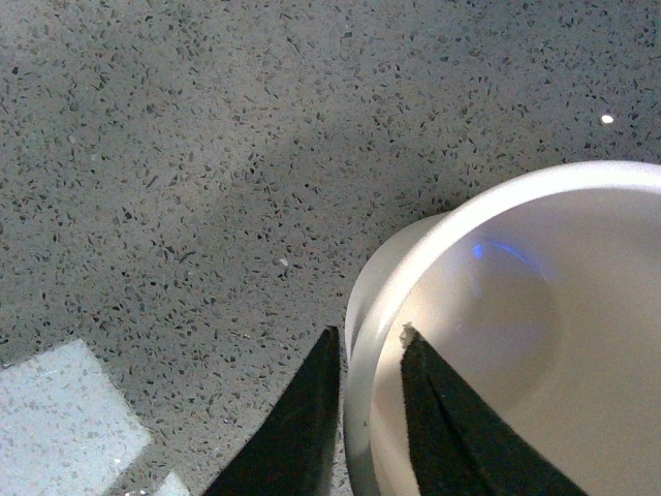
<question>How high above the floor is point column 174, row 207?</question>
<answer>It's 0.0 cm up.</answer>
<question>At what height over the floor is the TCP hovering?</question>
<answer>I'd estimate 5.2 cm.</answer>
